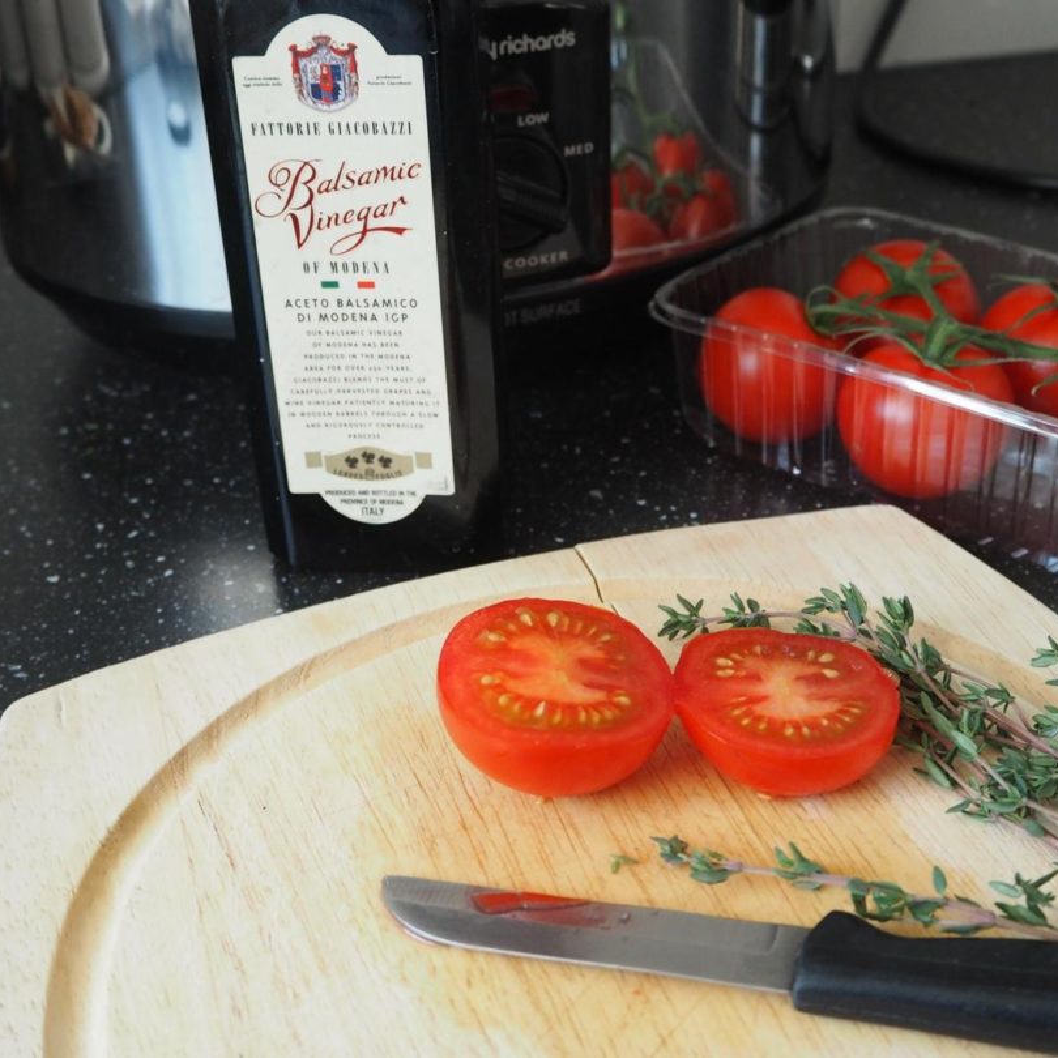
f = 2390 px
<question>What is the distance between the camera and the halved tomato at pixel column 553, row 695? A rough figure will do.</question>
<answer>55 centimeters</answer>
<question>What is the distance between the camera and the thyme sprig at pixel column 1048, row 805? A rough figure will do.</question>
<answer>56 centimeters</answer>
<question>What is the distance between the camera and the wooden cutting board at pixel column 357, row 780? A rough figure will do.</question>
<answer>57 centimeters</answer>
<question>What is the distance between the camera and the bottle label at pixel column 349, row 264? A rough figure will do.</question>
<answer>59 centimeters</answer>
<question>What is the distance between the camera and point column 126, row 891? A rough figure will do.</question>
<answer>54 centimeters</answer>
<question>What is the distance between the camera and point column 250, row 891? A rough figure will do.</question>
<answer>54 centimeters</answer>
